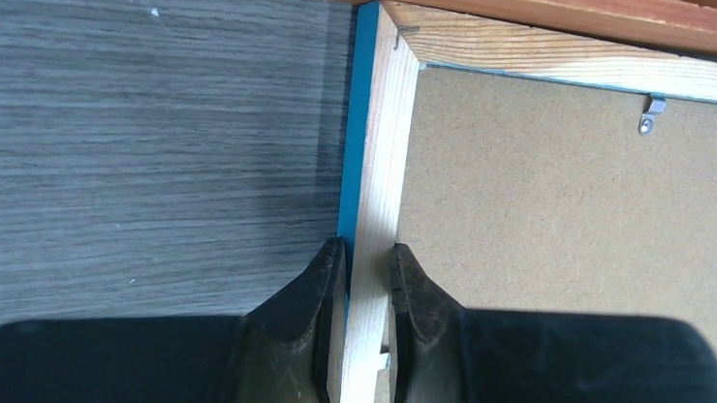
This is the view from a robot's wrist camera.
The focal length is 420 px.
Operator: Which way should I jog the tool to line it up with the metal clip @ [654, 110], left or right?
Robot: right
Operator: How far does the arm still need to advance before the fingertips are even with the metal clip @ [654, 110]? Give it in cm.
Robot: 5.7
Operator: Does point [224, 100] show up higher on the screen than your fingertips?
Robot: yes
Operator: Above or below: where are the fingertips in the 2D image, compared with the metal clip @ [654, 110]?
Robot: below
